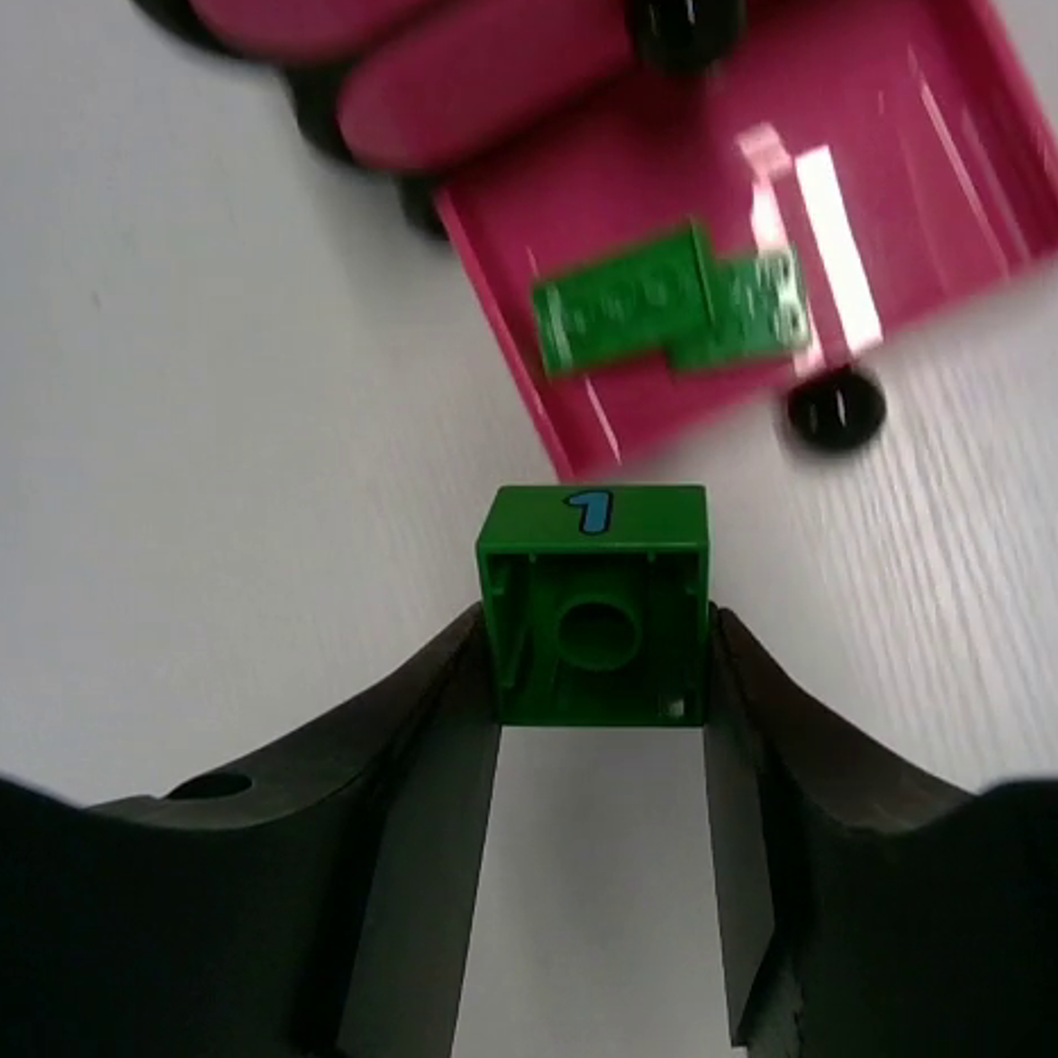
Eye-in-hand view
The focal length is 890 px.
1. the square green lego at (593, 571) how wide
Round it.
~3 cm.
2. Estimate depth: the square green lego at (593, 571). Round it.
~13 cm.
